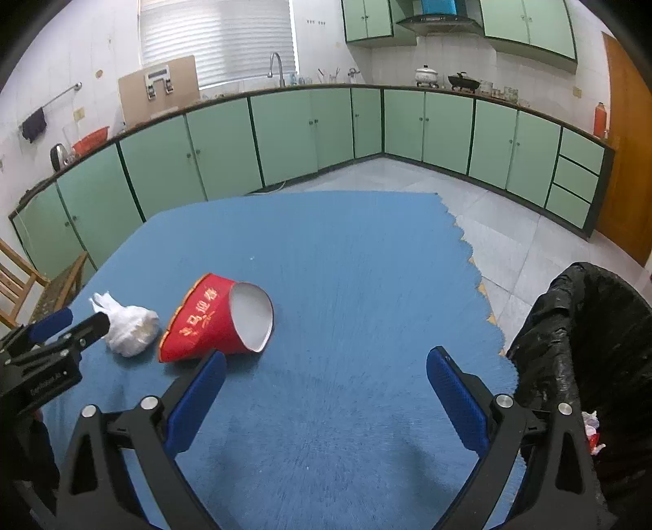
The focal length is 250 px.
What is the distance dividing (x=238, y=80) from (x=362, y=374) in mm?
2297

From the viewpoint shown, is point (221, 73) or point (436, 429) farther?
point (221, 73)

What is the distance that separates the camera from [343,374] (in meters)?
0.16

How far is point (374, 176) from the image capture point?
187.7cm

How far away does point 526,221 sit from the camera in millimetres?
1278

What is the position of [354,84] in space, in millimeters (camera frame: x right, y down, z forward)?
(240, -1675, 1688)

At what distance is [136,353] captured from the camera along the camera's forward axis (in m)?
0.16

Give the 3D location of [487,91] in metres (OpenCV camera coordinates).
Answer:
(1.273, -1.474, 1.252)

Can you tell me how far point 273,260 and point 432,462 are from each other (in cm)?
23.1

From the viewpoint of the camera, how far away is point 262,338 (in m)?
0.18

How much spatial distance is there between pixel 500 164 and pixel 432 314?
200.6 centimetres

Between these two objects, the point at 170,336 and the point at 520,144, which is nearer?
the point at 170,336

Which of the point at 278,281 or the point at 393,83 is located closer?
the point at 278,281

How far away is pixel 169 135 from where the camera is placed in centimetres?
106.0

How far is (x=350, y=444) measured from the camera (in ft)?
0.40

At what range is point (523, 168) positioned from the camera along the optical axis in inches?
51.62

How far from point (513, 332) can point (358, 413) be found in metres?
0.88
